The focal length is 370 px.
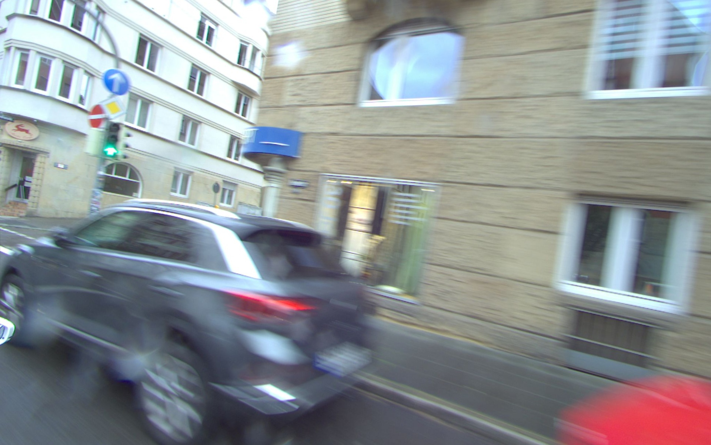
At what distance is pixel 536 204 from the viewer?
557 cm

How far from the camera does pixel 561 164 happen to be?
5.43 meters

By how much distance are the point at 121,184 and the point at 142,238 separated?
80.2 ft

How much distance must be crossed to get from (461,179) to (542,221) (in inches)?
55.5

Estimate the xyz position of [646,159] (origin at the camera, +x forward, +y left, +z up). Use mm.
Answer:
(4934, -3910, 945)

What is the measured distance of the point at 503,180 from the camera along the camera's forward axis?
5.83 meters

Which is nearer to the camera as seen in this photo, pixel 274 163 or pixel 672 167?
pixel 672 167

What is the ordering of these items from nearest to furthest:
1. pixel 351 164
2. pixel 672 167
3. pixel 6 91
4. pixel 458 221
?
1. pixel 672 167
2. pixel 458 221
3. pixel 351 164
4. pixel 6 91

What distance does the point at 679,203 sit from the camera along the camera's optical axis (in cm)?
484

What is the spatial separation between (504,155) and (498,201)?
0.72m

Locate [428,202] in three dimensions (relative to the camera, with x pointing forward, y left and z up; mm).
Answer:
(6897, -1352, 551)

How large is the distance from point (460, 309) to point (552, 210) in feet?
6.61

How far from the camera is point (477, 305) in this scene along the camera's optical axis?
5830mm

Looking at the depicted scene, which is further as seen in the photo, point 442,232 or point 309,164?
point 309,164

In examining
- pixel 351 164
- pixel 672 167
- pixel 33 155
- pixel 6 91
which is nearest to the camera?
pixel 672 167

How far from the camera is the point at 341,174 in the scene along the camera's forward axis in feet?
24.2

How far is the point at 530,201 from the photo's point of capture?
18.3 ft

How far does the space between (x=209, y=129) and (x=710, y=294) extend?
25.8 metres

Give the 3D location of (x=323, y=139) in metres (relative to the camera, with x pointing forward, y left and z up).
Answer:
(7.72, 0.72, 1.88)

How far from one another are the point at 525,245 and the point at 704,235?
2.05 meters

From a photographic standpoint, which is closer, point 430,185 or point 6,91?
point 430,185

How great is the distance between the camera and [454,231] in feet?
20.1

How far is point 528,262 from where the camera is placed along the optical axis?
5535mm
